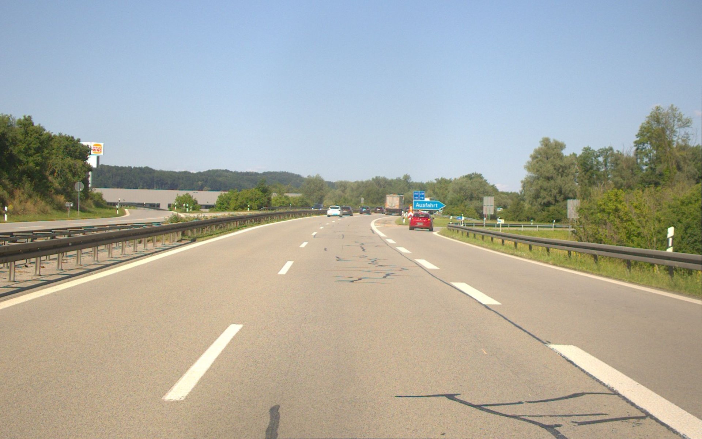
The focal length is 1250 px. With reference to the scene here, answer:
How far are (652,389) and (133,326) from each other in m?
7.08

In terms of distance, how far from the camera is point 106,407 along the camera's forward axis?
936cm

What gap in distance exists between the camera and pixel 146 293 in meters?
20.6

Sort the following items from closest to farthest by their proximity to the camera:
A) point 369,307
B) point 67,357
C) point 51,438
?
point 51,438
point 67,357
point 369,307

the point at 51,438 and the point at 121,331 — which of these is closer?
the point at 51,438

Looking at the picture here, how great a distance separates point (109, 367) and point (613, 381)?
4.59 metres

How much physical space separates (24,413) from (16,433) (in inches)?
30.1

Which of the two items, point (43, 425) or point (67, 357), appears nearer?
point (43, 425)

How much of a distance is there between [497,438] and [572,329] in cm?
791

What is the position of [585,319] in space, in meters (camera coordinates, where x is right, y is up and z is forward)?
(3.33, -1.46, 17.57)

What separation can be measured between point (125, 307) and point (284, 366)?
6.65m

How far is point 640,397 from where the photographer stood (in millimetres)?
10234

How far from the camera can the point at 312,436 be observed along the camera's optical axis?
837 centimetres

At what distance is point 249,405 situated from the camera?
954cm

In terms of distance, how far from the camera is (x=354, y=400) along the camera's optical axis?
32.6 feet

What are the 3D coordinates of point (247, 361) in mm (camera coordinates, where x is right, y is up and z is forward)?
(-977, -1408, 12130)

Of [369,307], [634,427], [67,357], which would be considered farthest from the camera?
[369,307]

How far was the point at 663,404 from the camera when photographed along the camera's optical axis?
987cm

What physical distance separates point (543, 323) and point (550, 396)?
21.2 feet

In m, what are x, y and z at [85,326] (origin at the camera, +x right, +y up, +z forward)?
(-3.20, -1.35, 15.26)

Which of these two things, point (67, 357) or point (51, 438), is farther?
point (67, 357)

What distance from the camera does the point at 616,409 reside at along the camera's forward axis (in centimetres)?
961

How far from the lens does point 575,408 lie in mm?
9640
